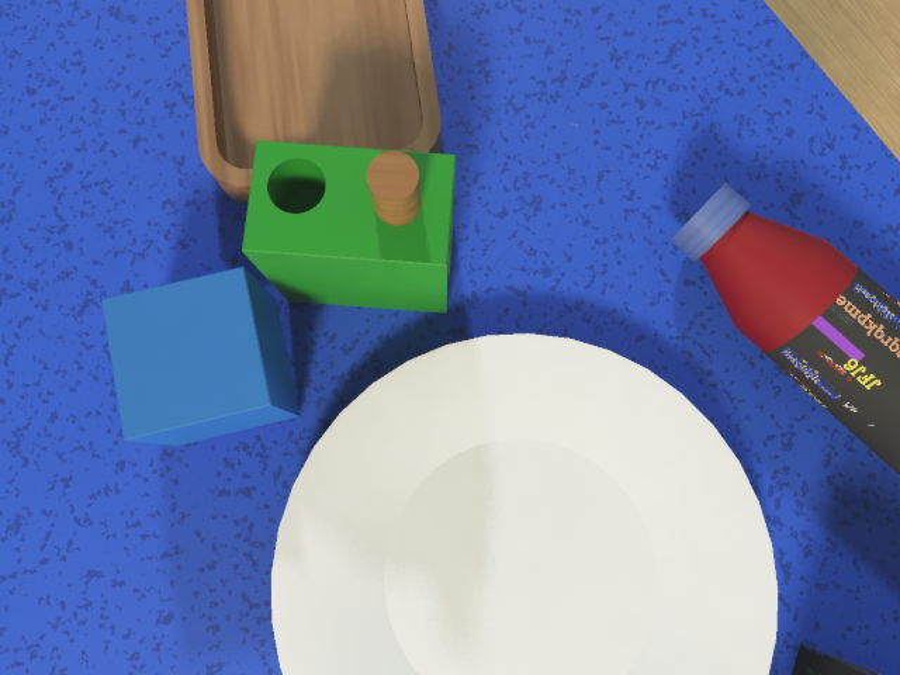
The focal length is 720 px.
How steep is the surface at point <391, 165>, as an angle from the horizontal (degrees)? 0
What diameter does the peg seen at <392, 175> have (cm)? 1.6
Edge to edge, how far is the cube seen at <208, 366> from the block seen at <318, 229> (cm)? 0.5
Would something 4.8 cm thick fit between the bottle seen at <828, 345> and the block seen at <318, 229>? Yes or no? yes
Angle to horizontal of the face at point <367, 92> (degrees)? 0
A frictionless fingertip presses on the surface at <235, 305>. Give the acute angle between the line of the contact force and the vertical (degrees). 0
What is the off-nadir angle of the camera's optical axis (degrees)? 11
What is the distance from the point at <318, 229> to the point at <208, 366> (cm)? 6.1
